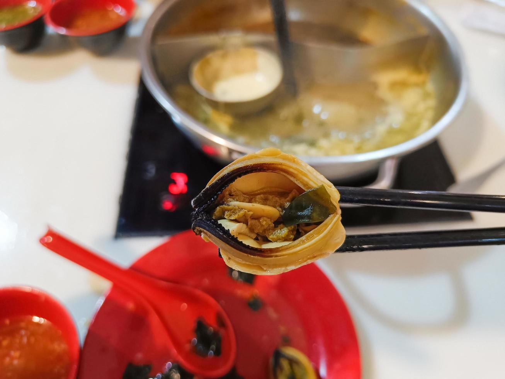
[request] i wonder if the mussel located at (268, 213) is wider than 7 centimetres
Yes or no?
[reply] No.
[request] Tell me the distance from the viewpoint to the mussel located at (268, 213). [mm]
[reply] The mussel located at (268, 213) appears at a camera distance of 162 millimetres.
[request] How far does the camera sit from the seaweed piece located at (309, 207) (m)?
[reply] The camera sees the seaweed piece located at (309, 207) at a depth of 0.156 metres.
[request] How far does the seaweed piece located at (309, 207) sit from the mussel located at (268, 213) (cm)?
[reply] Measured in 3D, the distance from the mussel located at (268, 213) to the seaweed piece located at (309, 207) is 1.6 centimetres.
